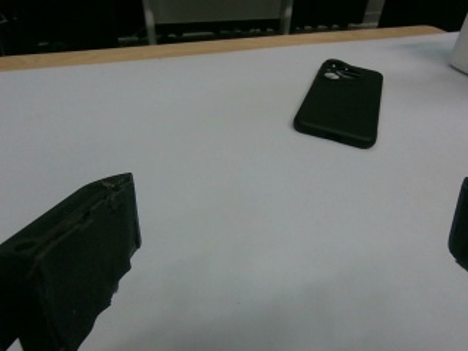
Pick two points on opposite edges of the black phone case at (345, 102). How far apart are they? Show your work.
Actual size ≈ 7.4 cm
Edges: (307, 93), (377, 111)
Size in pixels = √((377 − 307)² + (111 − 93)²) = 72 px
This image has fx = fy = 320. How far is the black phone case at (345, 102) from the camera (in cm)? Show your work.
Depth = focal length × actual size ÷ size in pixels = 320 × 7.4 ÷ 72 = 32.9 cm
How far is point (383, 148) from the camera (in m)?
0.290
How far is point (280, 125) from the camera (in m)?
0.303
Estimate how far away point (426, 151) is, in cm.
29.3
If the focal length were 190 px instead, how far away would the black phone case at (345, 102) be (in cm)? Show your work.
Depth = focal length × actual size ÷ size in pixels = 190 × 7.4 ÷ 72 = 19.5 cm
